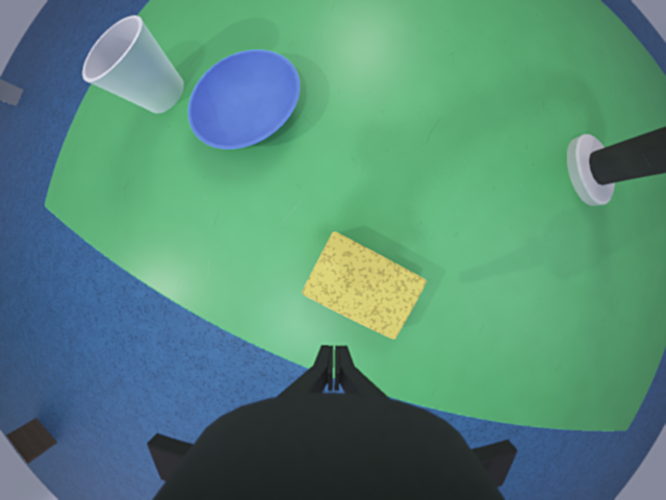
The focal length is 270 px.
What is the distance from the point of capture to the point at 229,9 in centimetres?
23.1

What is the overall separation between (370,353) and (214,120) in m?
0.27

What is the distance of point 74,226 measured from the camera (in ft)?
0.79

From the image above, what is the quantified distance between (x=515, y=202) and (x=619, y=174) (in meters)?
0.14

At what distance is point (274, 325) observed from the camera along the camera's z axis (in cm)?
23.7

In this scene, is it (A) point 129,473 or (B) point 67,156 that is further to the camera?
(A) point 129,473

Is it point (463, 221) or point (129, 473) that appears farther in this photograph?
point (129, 473)

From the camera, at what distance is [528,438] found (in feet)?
2.81

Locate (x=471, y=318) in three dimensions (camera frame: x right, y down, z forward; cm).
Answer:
(13.5, 6.6, 23.4)

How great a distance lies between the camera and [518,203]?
0.756ft

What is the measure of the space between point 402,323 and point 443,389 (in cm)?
10.4

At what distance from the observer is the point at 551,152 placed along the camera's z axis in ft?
0.75

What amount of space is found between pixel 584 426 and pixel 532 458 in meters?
1.23

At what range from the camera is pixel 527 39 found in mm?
224

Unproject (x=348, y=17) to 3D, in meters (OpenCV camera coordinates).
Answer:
(0.017, -0.265, 0.229)

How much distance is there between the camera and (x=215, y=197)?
9.28 inches

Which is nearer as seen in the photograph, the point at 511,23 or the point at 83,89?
the point at 511,23
